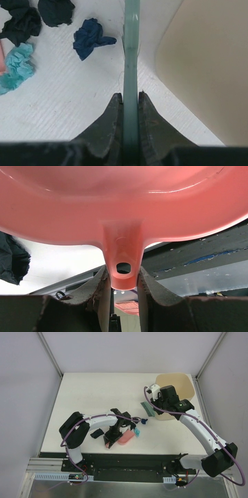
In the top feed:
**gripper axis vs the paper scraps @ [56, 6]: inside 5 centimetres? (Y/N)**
N

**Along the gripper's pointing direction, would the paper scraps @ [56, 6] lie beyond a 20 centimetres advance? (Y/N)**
N

